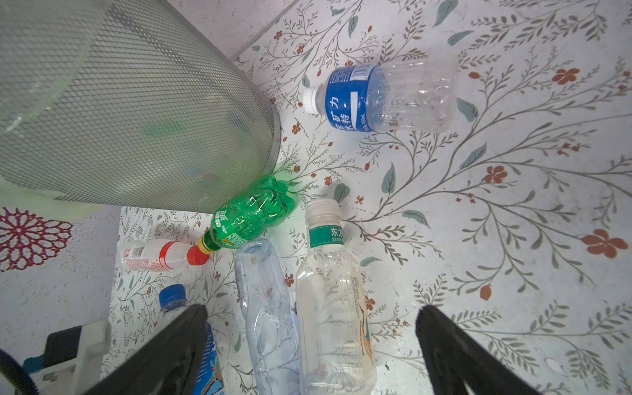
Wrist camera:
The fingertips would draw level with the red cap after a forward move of 22 centimetres.
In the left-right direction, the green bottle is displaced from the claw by 7 centimetres to the left.
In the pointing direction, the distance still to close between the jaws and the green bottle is 18 centimetres.
